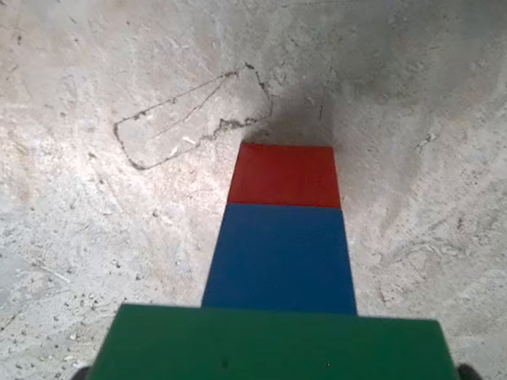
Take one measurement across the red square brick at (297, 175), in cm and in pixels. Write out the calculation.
Real size ≈ 3.2 cm
Edges: (233, 173), (337, 177)
Size in pixels = √((337 - 233)² + (177 - 173)²) = 104 px
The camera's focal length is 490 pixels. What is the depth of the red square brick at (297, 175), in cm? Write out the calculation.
Depth = focal length · real size / size in pixels = 490 · 3.2 / 104 = 15.1 cm
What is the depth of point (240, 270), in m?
0.119
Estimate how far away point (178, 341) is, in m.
0.085
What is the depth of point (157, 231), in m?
0.183
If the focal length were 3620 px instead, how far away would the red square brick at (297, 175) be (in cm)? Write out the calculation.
Depth = focal length · real size / size in pixels = 3620 · 3.2 / 104 = 111.4 cm
